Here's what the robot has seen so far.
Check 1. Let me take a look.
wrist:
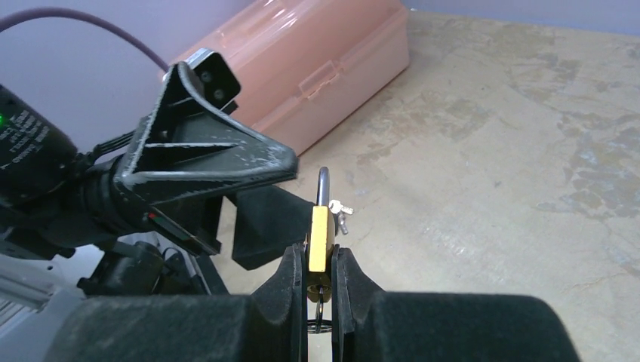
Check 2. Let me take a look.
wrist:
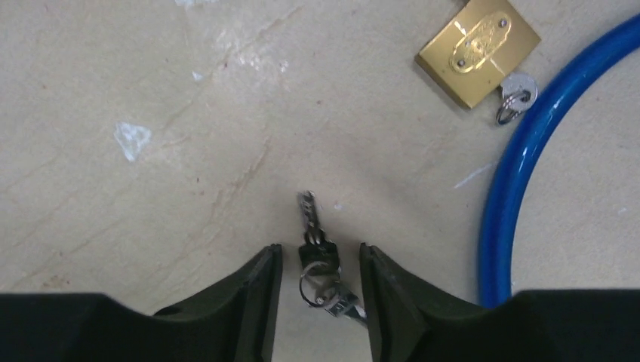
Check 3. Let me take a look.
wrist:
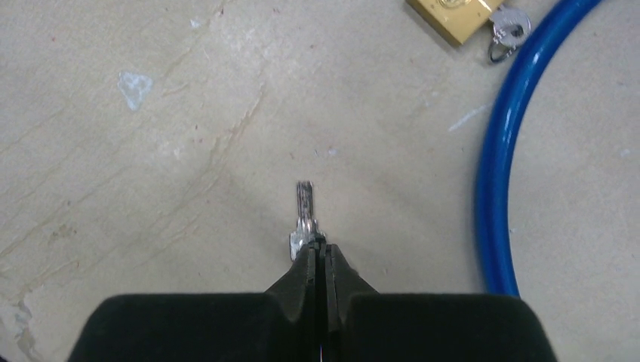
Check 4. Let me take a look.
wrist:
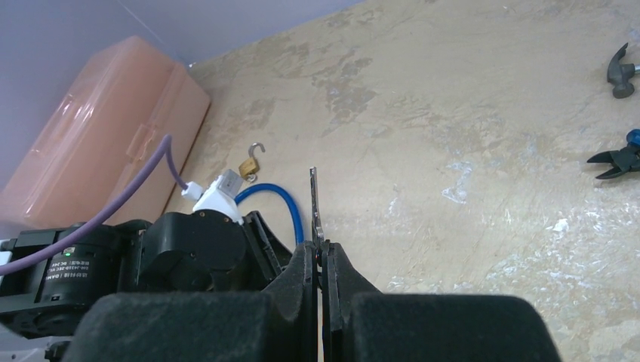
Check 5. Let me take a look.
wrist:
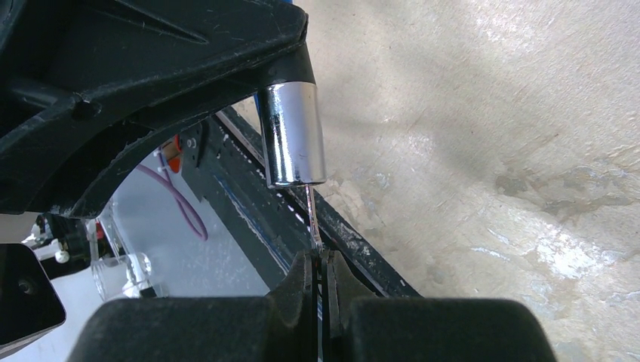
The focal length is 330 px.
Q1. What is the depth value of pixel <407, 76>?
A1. 21.1 cm from the camera.

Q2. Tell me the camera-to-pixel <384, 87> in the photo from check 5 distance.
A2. Estimated at 22.5 cm.

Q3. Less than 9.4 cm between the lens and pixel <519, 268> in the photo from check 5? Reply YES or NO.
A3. NO

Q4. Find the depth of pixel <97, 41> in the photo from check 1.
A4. It's roughly 53.0 cm from the lens.

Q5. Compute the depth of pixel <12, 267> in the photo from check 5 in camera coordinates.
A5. Looks like 13.5 cm.

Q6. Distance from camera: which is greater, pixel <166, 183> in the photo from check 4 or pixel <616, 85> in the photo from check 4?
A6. I'd go with pixel <166, 183> in the photo from check 4.

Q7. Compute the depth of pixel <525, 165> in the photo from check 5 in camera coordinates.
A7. I'd estimate 17.3 cm.

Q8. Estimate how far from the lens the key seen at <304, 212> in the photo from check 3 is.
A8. The depth is 15.9 cm.

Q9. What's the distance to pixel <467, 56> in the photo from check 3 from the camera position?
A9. It's roughly 14.0 cm from the lens.

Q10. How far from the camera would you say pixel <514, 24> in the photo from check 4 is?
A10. About 47.6 cm.

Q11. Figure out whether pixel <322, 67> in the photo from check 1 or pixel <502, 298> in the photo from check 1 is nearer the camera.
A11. Pixel <502, 298> in the photo from check 1 is closer to the camera.

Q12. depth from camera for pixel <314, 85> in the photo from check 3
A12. Approximately 14.7 cm.

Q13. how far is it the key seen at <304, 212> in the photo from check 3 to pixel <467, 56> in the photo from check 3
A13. It's about 10.1 cm.

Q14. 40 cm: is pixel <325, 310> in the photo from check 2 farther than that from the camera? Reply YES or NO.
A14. NO

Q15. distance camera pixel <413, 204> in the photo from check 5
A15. It's about 22.7 cm away.

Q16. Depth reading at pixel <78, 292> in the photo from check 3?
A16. It's about 17.7 cm away.

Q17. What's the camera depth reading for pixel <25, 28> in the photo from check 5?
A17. Roughly 9.9 cm from the viewpoint.

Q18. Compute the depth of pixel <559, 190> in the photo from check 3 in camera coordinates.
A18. Depth: 14.8 cm.

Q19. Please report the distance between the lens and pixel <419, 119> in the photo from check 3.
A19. I'd estimate 14.7 cm.

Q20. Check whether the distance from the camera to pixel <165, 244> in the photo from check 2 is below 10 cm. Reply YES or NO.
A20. NO

